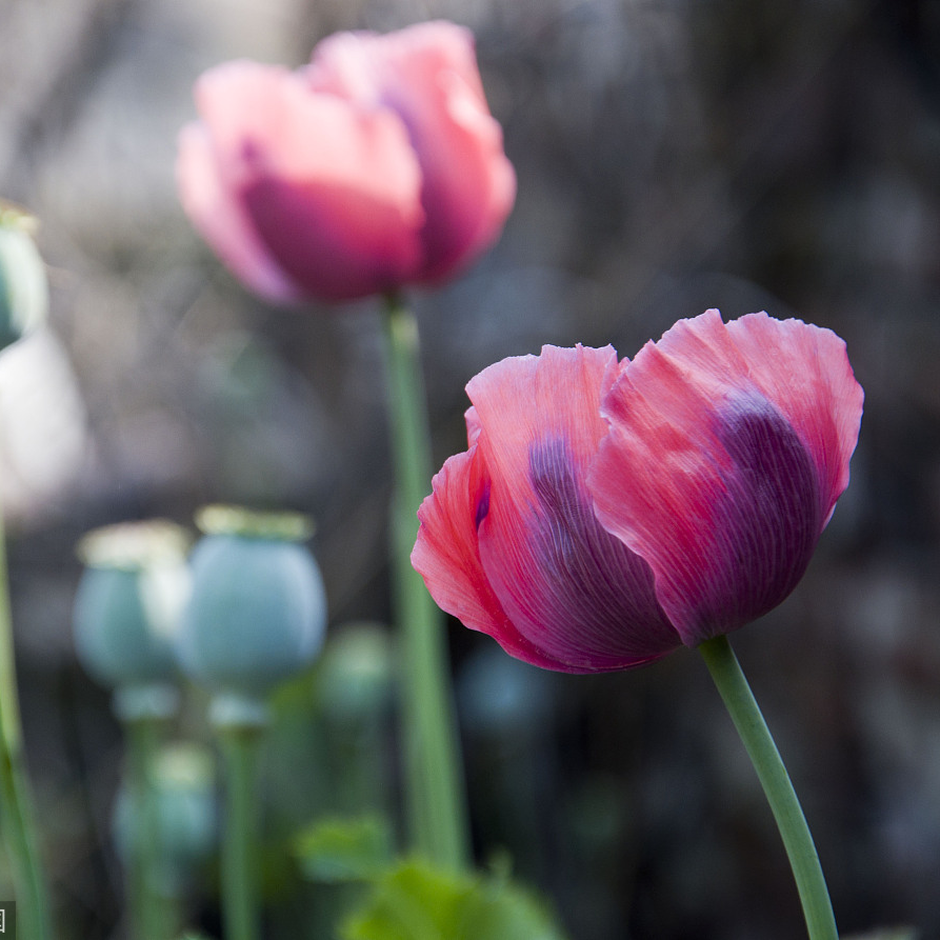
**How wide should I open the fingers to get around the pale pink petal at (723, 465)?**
5.0 centimetres

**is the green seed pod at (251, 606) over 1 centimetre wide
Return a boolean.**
true

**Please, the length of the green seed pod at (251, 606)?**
4.7 centimetres

